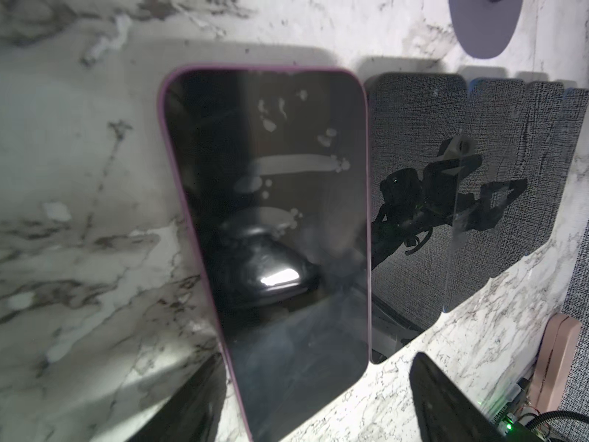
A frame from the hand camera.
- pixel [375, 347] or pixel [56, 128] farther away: pixel [375, 347]
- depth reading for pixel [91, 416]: 8.4 cm
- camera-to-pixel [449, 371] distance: 21.5 cm
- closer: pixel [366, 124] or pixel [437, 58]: pixel [366, 124]
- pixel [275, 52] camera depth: 8.7 cm
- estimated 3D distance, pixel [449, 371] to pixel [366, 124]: 23.5 cm
